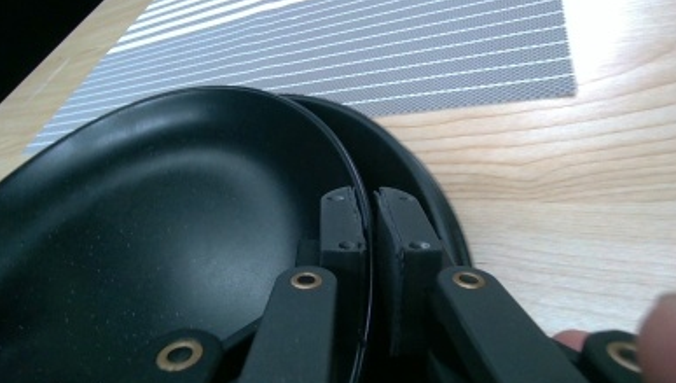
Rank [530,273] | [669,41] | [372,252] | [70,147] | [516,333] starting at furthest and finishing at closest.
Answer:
[70,147]
[669,41]
[530,273]
[372,252]
[516,333]

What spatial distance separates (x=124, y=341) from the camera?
0.502ft

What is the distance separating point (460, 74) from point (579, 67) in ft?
0.176

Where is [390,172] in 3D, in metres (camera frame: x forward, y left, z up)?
(0.130, -0.018, 0.007)

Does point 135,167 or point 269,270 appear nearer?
point 269,270

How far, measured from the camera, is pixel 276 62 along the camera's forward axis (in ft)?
0.922

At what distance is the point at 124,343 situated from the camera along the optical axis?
15.2 cm

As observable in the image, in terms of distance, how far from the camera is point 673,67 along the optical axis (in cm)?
15.8

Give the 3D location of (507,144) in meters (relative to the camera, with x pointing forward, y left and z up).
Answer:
(0.165, -0.074, 0.020)

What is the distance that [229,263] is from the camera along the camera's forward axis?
0.162m

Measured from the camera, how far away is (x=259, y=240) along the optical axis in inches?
6.36

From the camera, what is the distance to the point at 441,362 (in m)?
0.071

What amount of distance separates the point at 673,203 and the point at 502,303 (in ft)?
0.356

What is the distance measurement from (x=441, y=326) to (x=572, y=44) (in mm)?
178

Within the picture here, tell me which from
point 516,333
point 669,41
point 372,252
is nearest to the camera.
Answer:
point 516,333

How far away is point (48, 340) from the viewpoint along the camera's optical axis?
16.2 cm

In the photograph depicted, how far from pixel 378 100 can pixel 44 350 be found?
0.198 metres

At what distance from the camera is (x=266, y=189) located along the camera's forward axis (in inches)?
6.74

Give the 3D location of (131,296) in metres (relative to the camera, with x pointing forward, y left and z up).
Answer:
(0.166, 0.091, -0.046)

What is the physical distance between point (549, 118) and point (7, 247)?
26.3cm

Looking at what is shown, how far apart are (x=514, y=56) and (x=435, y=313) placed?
0.560 ft

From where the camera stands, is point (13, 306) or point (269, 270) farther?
point (13, 306)
